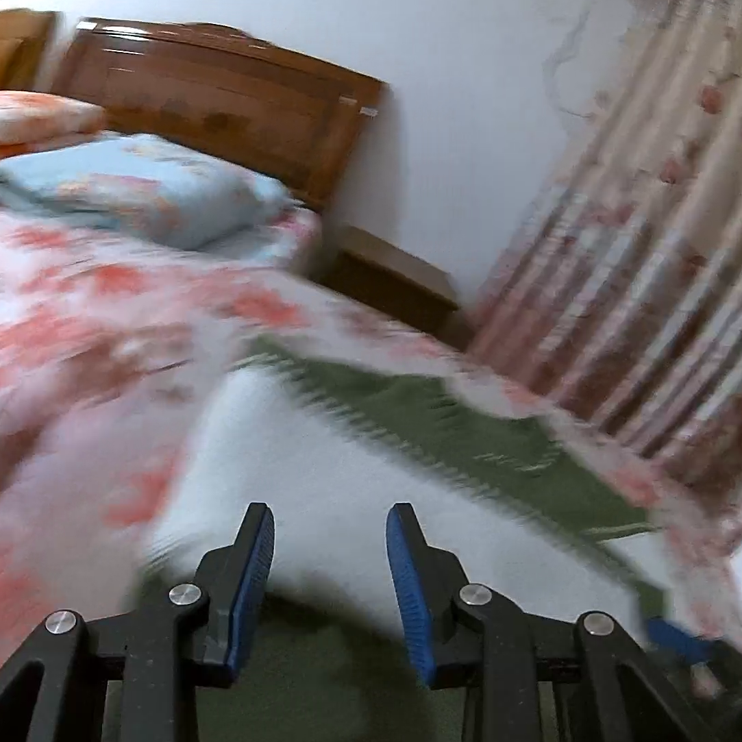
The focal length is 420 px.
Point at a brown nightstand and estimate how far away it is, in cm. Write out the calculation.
Position in the image: (371, 270)
Opposite edges: (338, 255), (456, 310)
Span in the image = √((456 − 338)² + (310 − 255)²) = 130 px
Physical span ≈ 45.6 cm
Depth = focal length × physical span ÷ span in the image = 420 × 45.6 ÷ 130 = 147.3 cm
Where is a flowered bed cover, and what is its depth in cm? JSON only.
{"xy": [2, 382], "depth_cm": 17.7}
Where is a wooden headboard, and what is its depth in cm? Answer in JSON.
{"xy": [245, 101], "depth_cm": 131.0}
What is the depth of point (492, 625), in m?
0.065
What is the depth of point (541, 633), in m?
0.065
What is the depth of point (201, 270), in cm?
35.5
